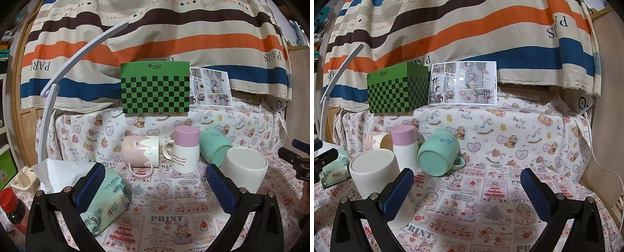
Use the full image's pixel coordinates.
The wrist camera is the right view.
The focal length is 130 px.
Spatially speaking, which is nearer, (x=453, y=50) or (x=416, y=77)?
(x=416, y=77)

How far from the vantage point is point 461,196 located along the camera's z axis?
222 millimetres

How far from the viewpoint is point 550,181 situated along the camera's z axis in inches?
9.66

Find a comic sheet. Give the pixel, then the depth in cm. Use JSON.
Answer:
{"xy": [464, 83], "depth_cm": 40.0}

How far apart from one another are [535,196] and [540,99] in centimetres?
40.5

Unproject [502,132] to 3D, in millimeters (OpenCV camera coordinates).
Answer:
(83, 15, 306)

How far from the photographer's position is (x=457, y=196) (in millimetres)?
221

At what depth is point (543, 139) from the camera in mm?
294

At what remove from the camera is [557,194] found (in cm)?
6.0

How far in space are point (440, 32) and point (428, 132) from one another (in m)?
0.363

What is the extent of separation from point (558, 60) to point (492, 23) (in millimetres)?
234

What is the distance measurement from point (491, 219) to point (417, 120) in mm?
295

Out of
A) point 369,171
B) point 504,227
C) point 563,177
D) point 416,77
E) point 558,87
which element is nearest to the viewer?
point 369,171

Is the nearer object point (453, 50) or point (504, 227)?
point (504, 227)

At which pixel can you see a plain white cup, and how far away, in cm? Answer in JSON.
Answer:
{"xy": [375, 174], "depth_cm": 10.8}

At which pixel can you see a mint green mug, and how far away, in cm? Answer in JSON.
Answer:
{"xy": [438, 156], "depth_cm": 25.3}

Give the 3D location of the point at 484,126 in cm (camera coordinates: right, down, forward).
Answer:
(3.8, -0.1, 30.7)

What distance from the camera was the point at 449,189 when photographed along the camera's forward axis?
0.238m

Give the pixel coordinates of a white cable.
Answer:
(612, 172)

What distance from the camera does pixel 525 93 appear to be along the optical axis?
1.305ft

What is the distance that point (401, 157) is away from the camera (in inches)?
10.59
